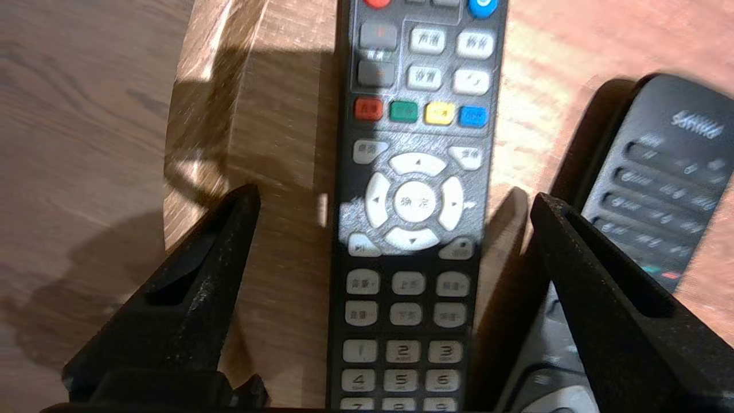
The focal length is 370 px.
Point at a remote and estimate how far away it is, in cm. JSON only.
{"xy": [421, 45], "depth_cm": 11.0}
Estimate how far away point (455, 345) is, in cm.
12.2
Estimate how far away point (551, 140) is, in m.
0.132
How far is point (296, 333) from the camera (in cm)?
14.0
